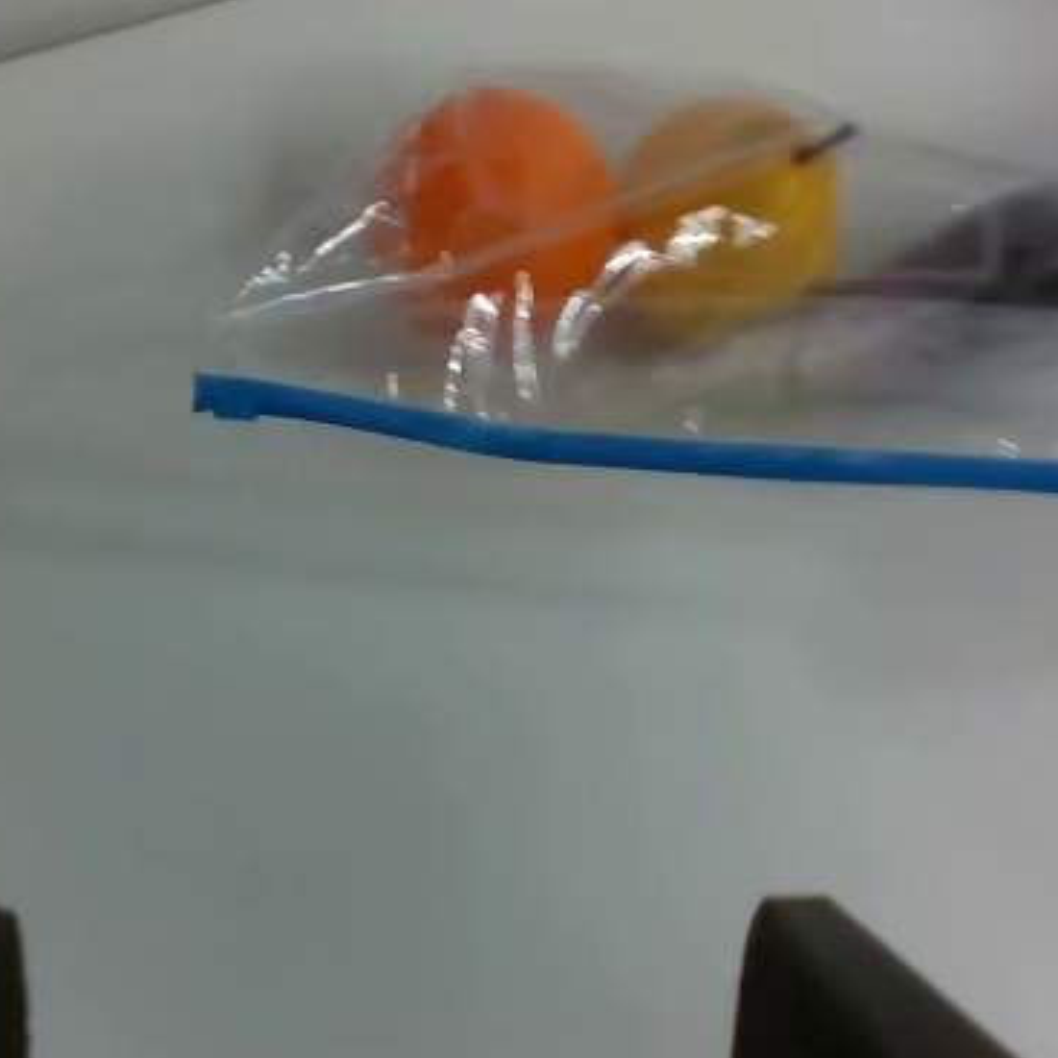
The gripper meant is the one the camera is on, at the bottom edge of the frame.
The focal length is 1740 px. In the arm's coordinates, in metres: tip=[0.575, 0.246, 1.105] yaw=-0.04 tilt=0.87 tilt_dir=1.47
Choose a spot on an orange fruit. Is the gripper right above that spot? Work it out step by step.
Orange fruit: pixel (497, 185)
Going straight down, the gripper lands: below the picture
Offset right in the picture ≈ 0.063 m
Offset up in the picture ≈ 0.313 m
Picture right, in the arm's axes = (cos(yaw), sin(yaw)) = (cos(-0.04), sin(-0.04)) = (0.999, -0.040)
Picture up, in the arm's axes = (-sin(yaw), cos(yaw)) = (0.040, 0.999)
Move = offset right × picture right + offset up × picture up = 0.063 × (0.999, -0.040) + 0.313 × (0.040, 0.999) = (0.075, 0.310) m
Goal = tip + move = (0.575, 0.246) + (0.075, 0.310) = (0.650, 0.556) m
Distance to move = √(0.075² + 0.310²) = 0.319 m
Lined up (within 0.02 m)? 0.319 ≥ 0.02, so no
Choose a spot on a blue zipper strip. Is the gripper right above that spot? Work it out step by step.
Blue zipper strip: pixel (229, 396)
Going straight down, the gripper lands: below the picture
Offset right in the picture ≈ -0.015 m
Offset up in the picture ≈ 0.214 m
Picture right, in the arm's axes = (cos(yaw), sin(yaw)) = (cos(-0.04), sin(-0.04)) = (0.999, -0.040)
Picture up, in the arm's axes = (-sin(yaw), cos(yaw)) = (0.040, 0.999)
Move = offset right × picture right + offset up × picture up = -0.015 × (0.999, -0.040) + 0.214 × (0.040, 0.999) = (-0.006, 0.214) m
Goal = tip + move = (0.575, 0.246) + (-0.006, 0.214) = (0.569, 0.460) m
Distance to move = √((-0.006)² + 0.214²) = 0.214 m
Lined up (within 0.02 m)? 0.214 ≥ 0.02, so no
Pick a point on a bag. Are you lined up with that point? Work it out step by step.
Bag: pixel (575, 266)
Going straight down, the gripper lands: below the picture
Offset right in the picture ≈ 0.089 m
Offset up in the picture ≈ 0.301 m
Picture right, in the arm's axes = (cos(yaw), sin(yaw)) = (cos(-0.04), sin(-0.04)) = (0.999, -0.040)
Picture up, in the arm's axes = (-sin(yaw), cos(yaw)) = (0.040, 0.999)
Move = offset right × picture right + offset up × picture up = 0.089 × (0.999, -0.040) + 0.301 × (0.040, 0.999) = (0.101, 0.297) m
Goal = tip + move = (0.575, 0.246) + (0.101, 0.297) = (0.676, 0.543) m
Distance to move = √(0.101² + 0.297²) = 0.314 m
Lined up (within 0.02 m)? 0.314 ≥ 0.02, so no
